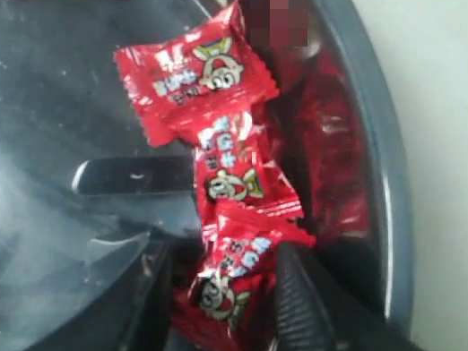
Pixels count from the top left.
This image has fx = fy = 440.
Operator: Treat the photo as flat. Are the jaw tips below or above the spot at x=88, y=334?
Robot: In the photo, the jaw tips are above the spot at x=88, y=334.
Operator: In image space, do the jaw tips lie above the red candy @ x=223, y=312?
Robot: Yes.
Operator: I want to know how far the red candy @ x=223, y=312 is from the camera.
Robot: It's 11 cm away.
